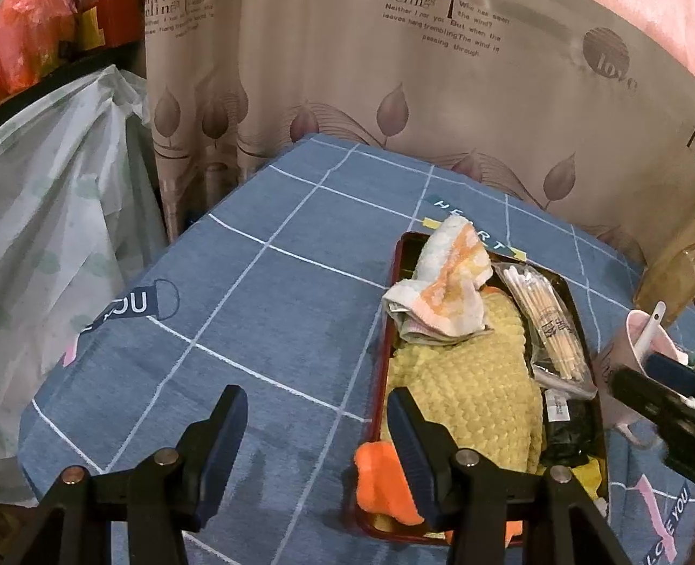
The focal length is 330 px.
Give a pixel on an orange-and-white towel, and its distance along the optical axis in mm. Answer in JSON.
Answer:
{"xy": [452, 287], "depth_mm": 215}

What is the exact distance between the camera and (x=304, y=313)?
0.268 meters

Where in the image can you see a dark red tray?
(572, 310)

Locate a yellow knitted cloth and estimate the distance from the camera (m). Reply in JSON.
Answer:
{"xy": [473, 390], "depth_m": 0.157}

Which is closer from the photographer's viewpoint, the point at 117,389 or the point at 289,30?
the point at 117,389

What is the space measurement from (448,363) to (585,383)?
12.1cm

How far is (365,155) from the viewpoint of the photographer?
1.549 feet

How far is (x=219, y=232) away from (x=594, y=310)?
17.26 inches

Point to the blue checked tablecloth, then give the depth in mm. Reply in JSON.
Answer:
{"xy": [268, 320], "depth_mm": 258}

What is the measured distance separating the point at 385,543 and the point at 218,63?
69.2cm

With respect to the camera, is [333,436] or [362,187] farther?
[362,187]

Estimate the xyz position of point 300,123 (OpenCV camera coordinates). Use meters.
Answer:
(-0.077, -0.278, 0.526)

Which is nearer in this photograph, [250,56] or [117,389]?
[117,389]

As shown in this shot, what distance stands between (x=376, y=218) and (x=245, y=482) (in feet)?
0.971

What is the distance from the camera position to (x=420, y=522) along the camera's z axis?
0.383 feet

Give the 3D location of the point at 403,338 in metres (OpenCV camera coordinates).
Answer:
(0.036, 0.035, 0.207)

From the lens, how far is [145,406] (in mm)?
188

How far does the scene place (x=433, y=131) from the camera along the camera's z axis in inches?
18.07

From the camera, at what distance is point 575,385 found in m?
0.185

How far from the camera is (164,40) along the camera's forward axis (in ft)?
1.115

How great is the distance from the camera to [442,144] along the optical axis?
1.532 ft

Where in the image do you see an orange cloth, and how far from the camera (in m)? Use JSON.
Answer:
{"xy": [379, 487], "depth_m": 0.126}
